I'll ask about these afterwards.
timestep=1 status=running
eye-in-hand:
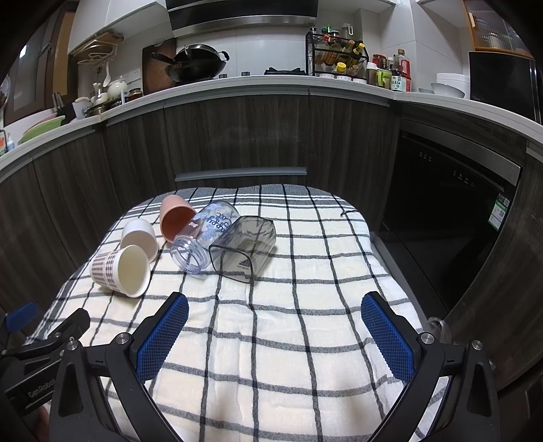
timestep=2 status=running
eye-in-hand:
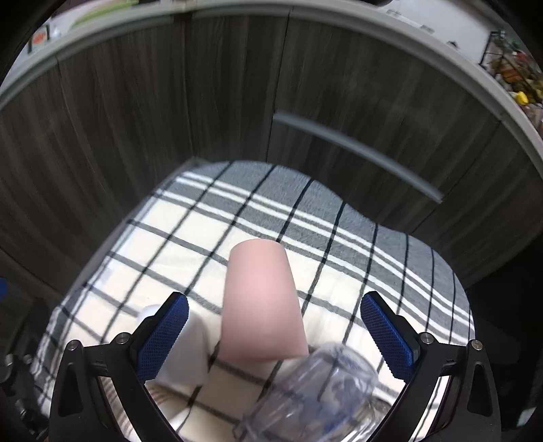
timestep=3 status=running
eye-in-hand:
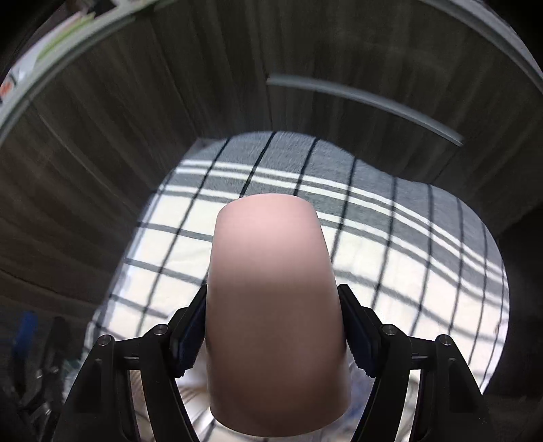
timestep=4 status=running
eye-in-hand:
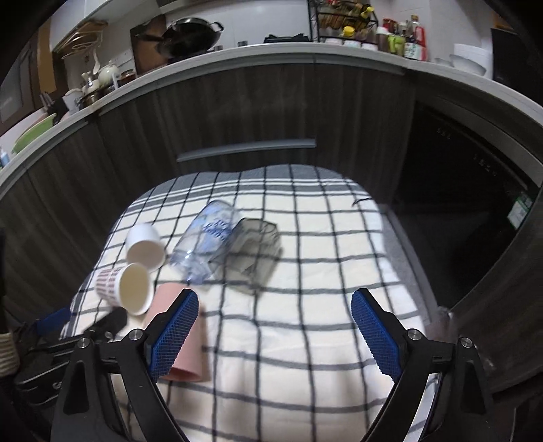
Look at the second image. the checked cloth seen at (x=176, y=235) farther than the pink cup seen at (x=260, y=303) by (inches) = 3.7
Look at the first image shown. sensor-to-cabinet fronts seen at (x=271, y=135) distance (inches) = 30.6
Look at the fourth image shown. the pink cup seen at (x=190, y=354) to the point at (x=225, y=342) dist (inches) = 2.0
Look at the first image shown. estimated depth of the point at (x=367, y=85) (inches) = 24.5
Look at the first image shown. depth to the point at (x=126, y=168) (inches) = 31.5
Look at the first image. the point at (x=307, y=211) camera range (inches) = 17.6
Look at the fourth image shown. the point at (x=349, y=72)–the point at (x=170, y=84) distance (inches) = 25.9
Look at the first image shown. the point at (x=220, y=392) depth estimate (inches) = 6.2
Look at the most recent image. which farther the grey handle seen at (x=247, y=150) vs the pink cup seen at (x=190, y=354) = grey handle
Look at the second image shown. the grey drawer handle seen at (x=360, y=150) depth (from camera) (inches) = 20.9
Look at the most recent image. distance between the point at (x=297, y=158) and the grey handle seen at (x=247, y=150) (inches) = 8.3
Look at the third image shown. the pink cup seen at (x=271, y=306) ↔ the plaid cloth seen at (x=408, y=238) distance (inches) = 8.6
